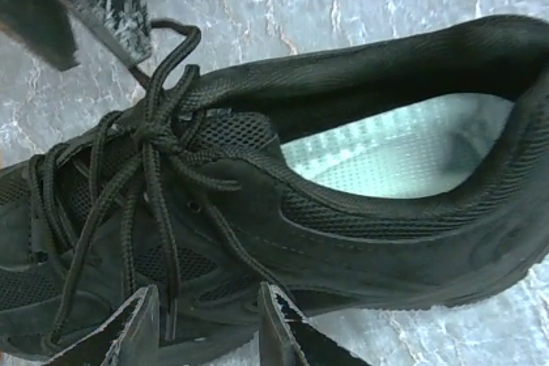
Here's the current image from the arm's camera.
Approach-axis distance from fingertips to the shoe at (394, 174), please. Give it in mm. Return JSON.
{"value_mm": 62}
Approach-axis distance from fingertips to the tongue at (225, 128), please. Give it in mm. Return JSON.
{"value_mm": 47}
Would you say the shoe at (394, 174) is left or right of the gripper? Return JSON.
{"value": "right"}
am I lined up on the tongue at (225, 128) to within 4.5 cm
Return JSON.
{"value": true}
